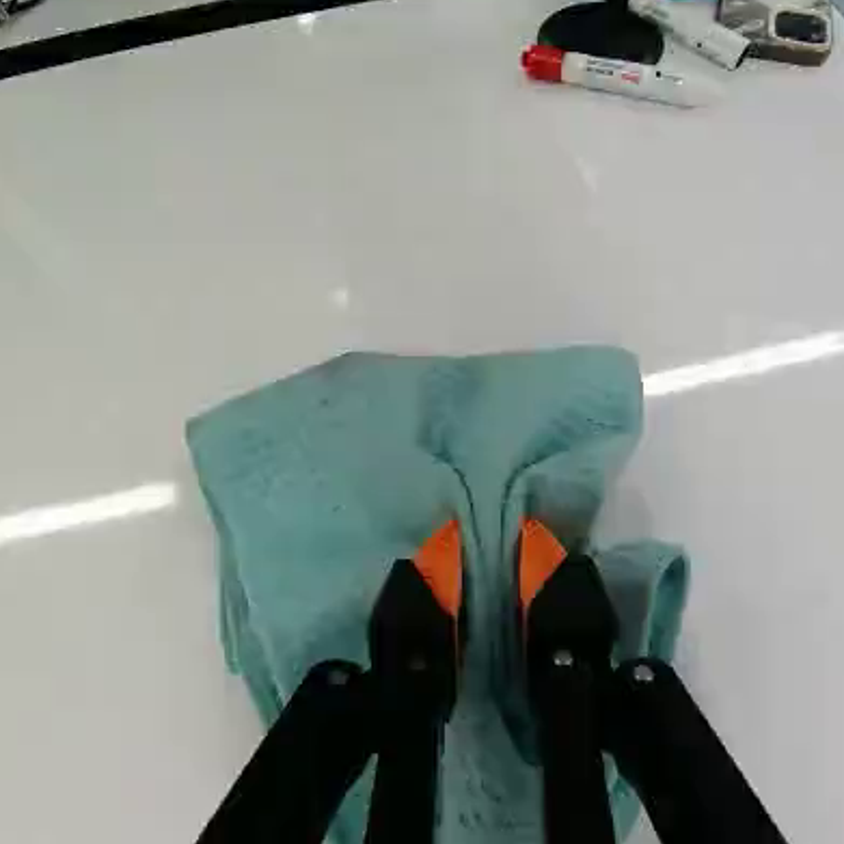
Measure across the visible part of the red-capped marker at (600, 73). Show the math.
True size ≈ 13.4 cm
Opposite edges: (521, 58), (716, 96)
Apparent size = sqrt((716 - 521)^2 + (96 - 58)^2) = 199 px
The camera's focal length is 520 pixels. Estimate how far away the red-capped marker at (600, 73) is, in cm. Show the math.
Depth = focal length * true size / apparent size = 520 * 13.4 / 199 = 35.0 cm
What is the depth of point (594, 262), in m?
0.298
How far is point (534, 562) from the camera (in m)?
0.141
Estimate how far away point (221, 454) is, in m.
0.224
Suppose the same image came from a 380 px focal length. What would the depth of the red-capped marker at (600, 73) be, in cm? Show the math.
Depth = focal length * true size / apparent size = 380 * 13.4 / 199 = 25.6 cm
